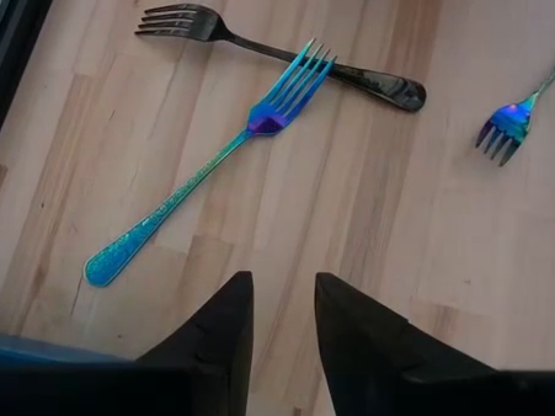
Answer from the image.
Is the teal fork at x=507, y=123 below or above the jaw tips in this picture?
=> Above
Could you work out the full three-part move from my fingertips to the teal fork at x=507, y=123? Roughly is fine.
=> Right: 143 mm, up: 31 mm, forward: 154 mm
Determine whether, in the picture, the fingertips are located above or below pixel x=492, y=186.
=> Below
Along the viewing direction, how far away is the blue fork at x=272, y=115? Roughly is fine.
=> 257 mm
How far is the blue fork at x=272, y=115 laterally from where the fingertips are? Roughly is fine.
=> Left: 1 mm
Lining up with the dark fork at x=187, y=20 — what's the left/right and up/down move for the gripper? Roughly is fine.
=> Left: 58 mm, up: 94 mm
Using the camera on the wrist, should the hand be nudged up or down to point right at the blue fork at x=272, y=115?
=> Up
